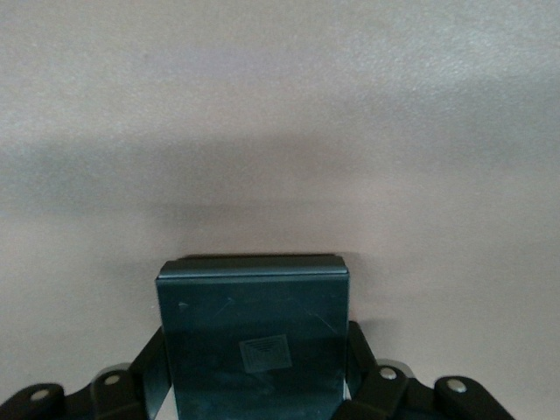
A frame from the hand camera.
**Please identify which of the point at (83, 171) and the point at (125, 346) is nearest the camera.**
The point at (83, 171).

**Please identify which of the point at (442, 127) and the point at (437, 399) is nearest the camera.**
The point at (437, 399).

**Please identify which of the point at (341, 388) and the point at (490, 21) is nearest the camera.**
The point at (490, 21).

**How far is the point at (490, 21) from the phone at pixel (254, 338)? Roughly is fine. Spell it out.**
One hundred forty-two millimetres.

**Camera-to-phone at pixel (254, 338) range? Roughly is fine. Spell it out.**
One hundred thirty-two millimetres.

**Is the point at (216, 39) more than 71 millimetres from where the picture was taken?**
Yes.

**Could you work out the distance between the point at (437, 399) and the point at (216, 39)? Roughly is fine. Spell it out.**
One hundred thirty-eight millimetres.

